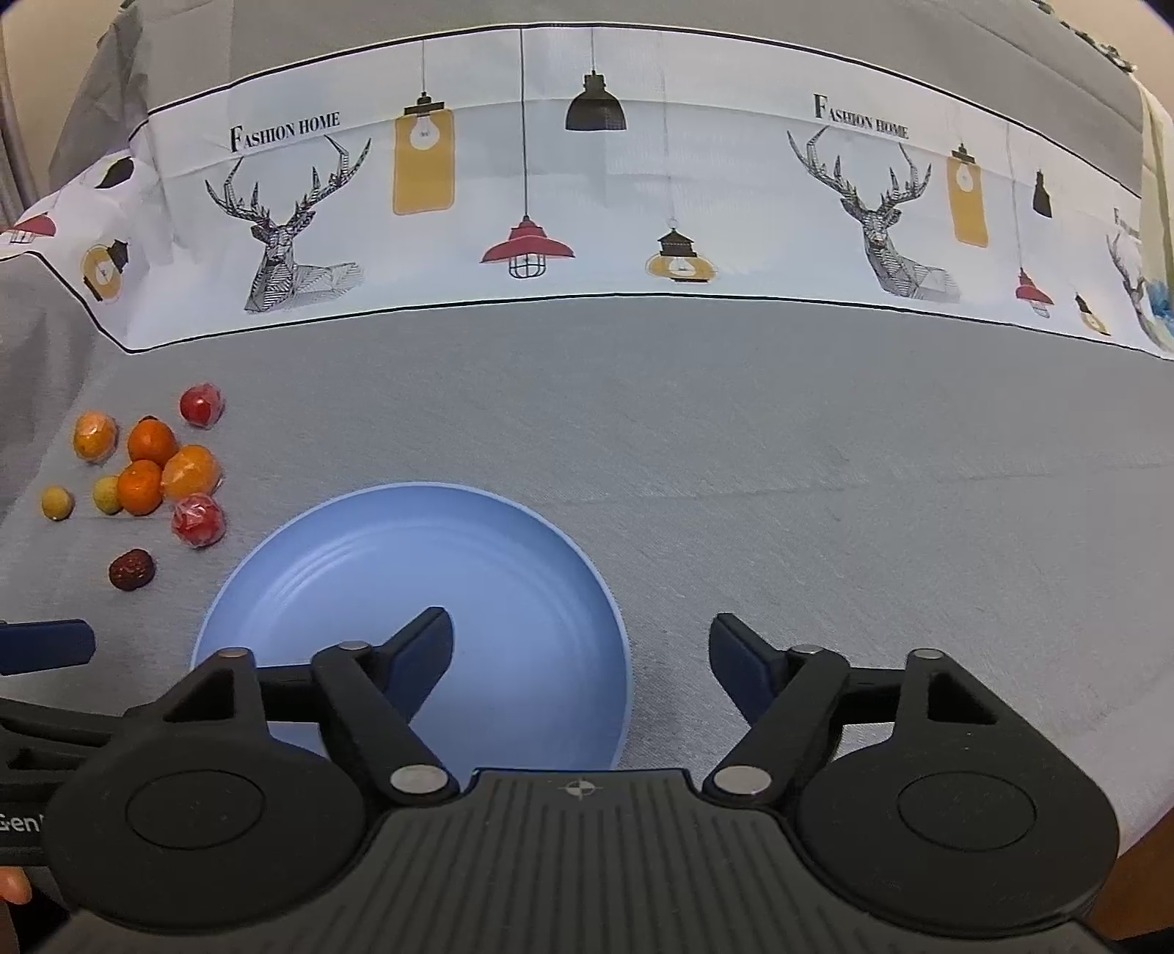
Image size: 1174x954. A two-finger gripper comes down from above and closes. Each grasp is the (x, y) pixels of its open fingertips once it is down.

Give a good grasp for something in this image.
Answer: [[189, 434], [223, 393]]

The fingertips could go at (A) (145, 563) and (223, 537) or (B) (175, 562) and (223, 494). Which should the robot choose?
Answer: B

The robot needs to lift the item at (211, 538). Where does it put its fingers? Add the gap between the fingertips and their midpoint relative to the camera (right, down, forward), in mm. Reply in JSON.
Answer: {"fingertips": [[175, 567], [230, 492]], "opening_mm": 60, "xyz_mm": [-227, 23, 271]}

